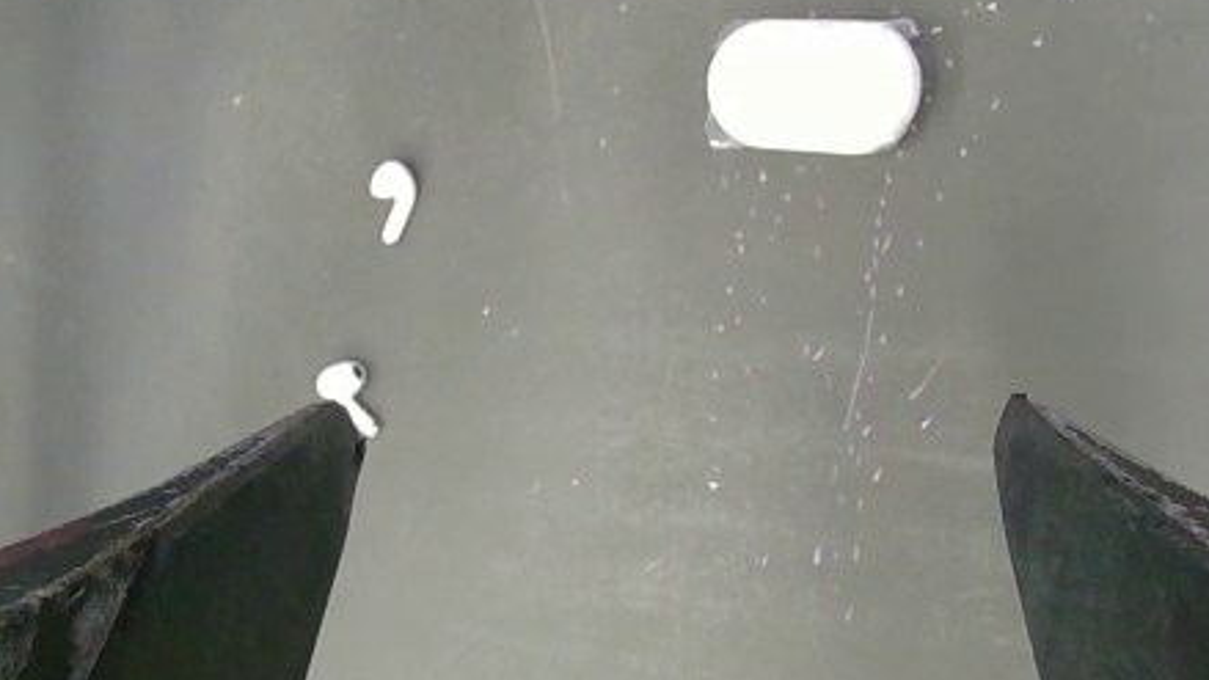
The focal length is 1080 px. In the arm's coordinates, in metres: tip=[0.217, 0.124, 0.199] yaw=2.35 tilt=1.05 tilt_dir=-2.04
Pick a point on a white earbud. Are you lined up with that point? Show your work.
White earbud: pixel (345, 378)
Going straight down, the gripper lands at: (997, 401)
Error right in the image ≈ -0.254 m
Error up in the image ≈ 0.006 m
Image right, in the arm's axes = (cos(yaw), sin(yaw)) = (cos(2.35), sin(2.35)) = (-0.703, 0.711)
Image up, in the arm's axes = (-sin(yaw), cos(yaw)) = (-0.711, -0.703)
Move = error right * image right + error up * image up = -0.254 * (-0.703, 0.711) + 0.006 * (-0.711, -0.703) = (0.174, -0.185) m
Goal = tip + move = (0.217, 0.124) + (0.174, -0.185) = (0.391, -0.061) m
Length of the move = sqrt(0.174^2 + (-0.185)^2) = 0.254 m
Lined up (within 0.02 m)? 0.254 >= 0.02, so no
